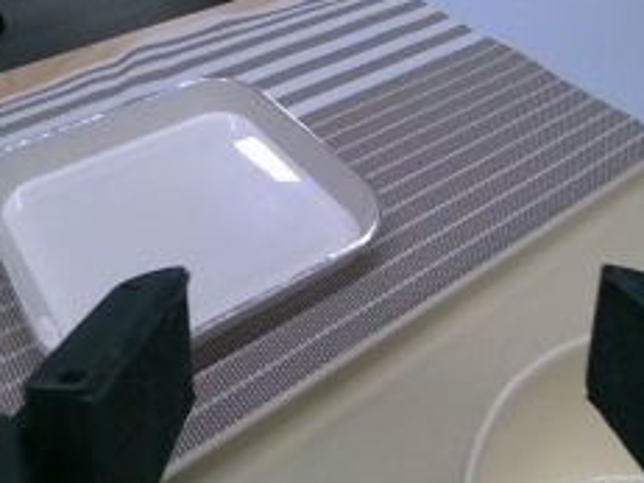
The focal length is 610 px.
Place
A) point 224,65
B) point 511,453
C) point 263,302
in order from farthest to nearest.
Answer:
point 224,65
point 263,302
point 511,453

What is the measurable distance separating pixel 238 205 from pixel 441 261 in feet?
0.408

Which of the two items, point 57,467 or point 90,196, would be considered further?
point 90,196

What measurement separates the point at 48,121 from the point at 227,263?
0.225 m

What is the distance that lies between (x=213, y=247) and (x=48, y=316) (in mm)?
96

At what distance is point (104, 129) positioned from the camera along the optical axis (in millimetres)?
417

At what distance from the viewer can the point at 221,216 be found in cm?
34.4

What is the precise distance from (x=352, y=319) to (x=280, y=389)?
4.4cm

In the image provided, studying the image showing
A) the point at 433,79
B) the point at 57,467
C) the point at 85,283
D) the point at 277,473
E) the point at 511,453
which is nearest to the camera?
the point at 57,467

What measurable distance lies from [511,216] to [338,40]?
196 millimetres

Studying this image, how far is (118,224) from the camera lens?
37.6 centimetres

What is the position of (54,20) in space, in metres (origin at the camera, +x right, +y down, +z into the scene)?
(-0.612, -0.503, 1.409)

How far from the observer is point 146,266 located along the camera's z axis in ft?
1.121

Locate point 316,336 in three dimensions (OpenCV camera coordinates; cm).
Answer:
(-0.2, 4.2, 26.8)

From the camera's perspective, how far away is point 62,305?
1.135 feet

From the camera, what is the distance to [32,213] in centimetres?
41.0

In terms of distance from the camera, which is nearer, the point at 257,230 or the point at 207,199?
the point at 257,230

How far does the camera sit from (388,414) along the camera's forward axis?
23.2cm

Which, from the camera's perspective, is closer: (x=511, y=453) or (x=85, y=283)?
(x=511, y=453)

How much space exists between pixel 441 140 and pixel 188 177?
157 mm

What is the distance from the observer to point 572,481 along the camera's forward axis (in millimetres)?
194

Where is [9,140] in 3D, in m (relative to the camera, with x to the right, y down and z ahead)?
(-0.224, -0.072, 0.438)

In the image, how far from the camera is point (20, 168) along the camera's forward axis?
399 mm
